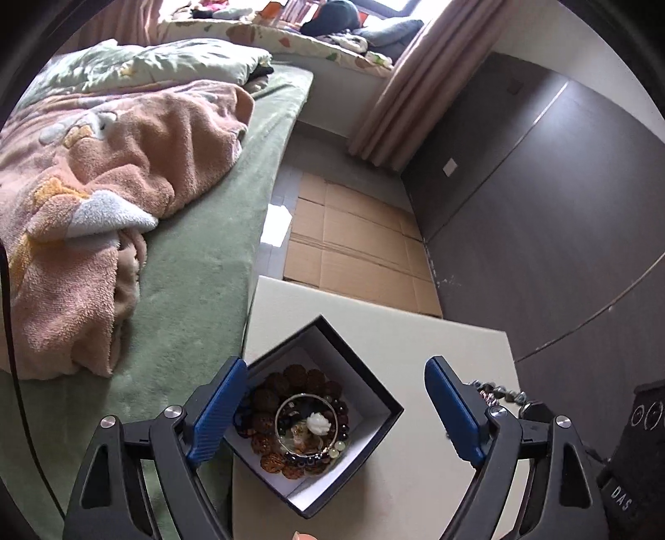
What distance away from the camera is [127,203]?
0.569 ft

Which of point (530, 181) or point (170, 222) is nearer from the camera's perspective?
point (170, 222)

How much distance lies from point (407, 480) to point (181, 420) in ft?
0.799

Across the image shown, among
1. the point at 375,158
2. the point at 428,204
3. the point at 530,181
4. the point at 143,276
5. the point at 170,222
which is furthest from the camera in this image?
the point at 375,158

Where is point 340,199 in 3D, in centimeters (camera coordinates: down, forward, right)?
(-44.2, 120.3, 2.8)

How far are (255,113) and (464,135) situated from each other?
114.8 cm

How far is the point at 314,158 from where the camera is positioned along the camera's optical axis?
1.331 meters

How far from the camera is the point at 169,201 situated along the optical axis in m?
0.235

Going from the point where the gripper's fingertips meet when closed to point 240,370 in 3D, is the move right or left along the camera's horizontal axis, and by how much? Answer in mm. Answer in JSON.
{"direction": "left", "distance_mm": 41}

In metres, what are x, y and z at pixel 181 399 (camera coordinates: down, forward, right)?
(0.090, 0.168, -0.125)

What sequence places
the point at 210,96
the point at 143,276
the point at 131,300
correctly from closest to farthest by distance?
1. the point at 131,300
2. the point at 143,276
3. the point at 210,96

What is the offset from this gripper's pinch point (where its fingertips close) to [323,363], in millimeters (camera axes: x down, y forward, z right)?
(27, 77, -9)

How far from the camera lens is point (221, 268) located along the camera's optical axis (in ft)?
0.819

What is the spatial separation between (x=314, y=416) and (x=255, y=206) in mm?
275

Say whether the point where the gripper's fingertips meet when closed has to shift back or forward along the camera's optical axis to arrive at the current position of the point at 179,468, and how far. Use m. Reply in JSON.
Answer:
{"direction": "back", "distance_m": 0.084}

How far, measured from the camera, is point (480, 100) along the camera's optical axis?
94.6cm

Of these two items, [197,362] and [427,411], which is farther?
[427,411]

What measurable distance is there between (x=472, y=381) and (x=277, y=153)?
514 millimetres

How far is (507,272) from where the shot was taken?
0.769m

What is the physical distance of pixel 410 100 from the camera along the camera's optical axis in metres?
1.113

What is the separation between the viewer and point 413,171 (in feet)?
4.946

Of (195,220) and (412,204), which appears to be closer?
(195,220)

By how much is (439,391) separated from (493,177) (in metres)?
1.139

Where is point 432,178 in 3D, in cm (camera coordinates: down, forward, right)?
(-64.2, 130.9, 56.7)

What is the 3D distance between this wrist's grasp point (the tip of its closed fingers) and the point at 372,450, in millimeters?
91

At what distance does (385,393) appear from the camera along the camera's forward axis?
0.615 feet

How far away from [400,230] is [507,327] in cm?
73.6
